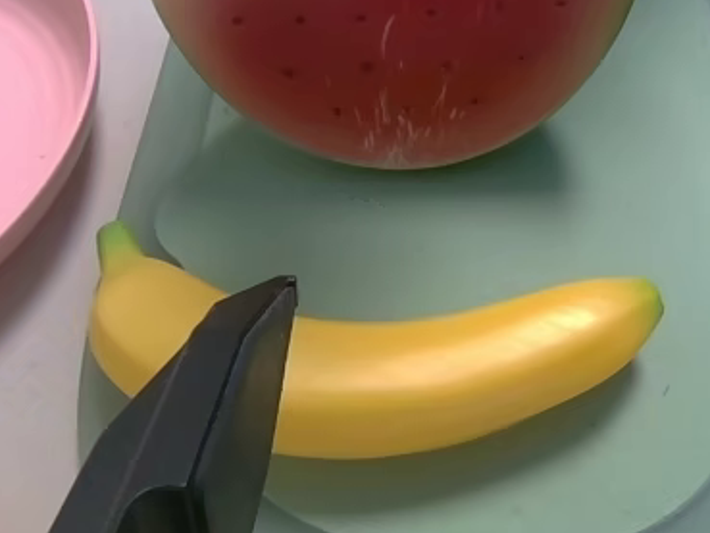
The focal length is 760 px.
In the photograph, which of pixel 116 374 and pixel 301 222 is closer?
pixel 116 374

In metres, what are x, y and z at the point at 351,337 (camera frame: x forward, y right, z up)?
(0.181, -0.001, -0.017)

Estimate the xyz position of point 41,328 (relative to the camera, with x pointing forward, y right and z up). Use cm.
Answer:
(22.4, -8.7, -1.7)

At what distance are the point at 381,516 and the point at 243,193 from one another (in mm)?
104

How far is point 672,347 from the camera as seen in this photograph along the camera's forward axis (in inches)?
7.55

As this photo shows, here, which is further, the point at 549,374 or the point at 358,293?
the point at 358,293

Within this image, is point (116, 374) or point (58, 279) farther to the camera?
point (58, 279)

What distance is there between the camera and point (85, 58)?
0.249m

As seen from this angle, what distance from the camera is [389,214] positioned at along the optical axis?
0.738 ft

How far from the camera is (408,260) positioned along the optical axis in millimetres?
217

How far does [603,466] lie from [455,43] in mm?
113

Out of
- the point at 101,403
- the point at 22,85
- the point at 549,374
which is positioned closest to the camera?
the point at 549,374

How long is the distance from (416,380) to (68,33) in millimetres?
173

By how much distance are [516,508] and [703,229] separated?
0.097m

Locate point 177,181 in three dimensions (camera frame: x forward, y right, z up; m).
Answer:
(0.239, -0.053, 0.026)

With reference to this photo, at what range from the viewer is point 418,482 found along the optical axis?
18.5 centimetres

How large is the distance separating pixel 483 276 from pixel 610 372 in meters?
0.049

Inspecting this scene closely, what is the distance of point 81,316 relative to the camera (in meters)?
0.225

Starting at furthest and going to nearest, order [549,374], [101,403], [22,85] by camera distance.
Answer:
1. [22,85]
2. [101,403]
3. [549,374]

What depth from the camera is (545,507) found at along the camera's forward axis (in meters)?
0.177

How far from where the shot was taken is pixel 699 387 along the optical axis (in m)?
0.185

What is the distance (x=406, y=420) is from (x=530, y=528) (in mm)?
41

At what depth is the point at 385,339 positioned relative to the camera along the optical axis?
0.180 m
